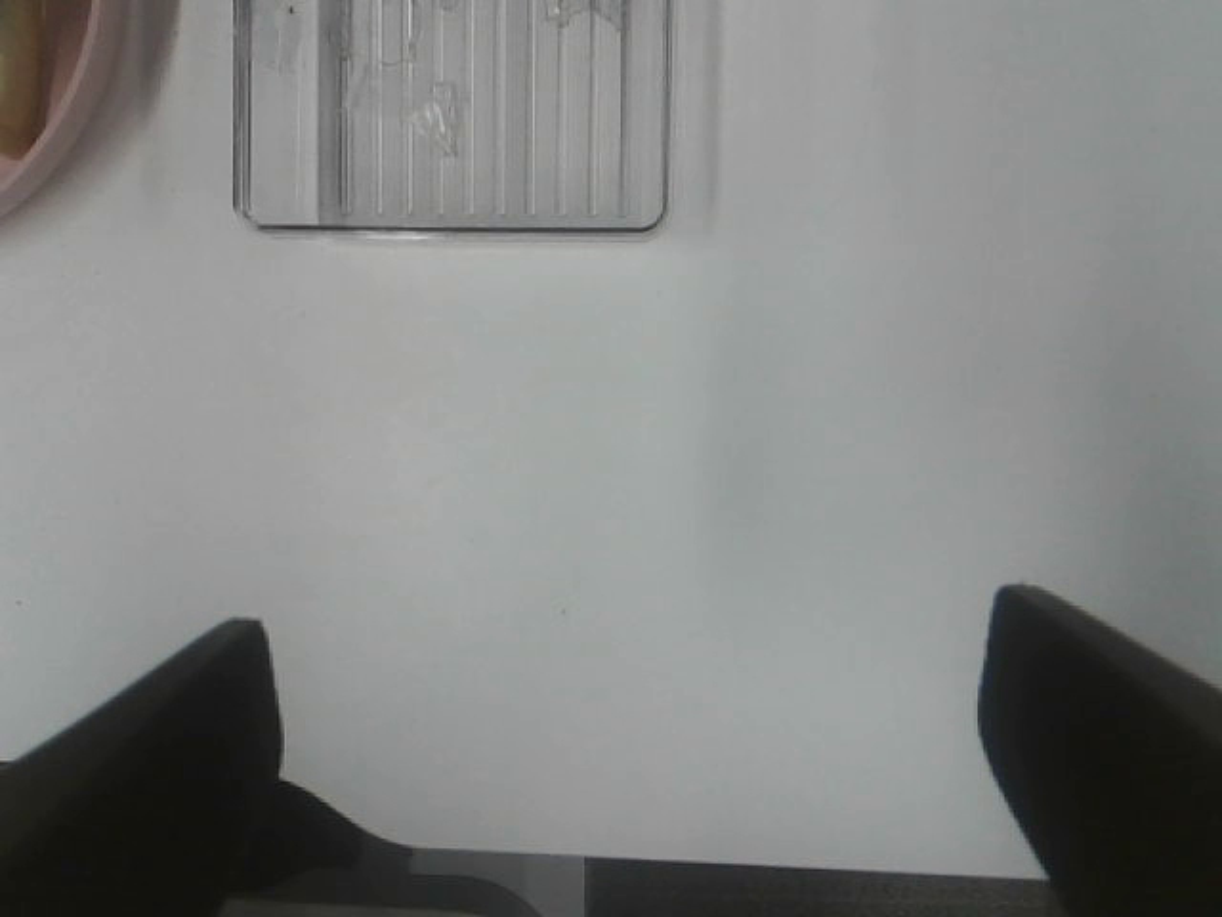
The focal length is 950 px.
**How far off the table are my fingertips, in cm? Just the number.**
21.9

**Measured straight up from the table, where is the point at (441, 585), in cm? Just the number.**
0.0

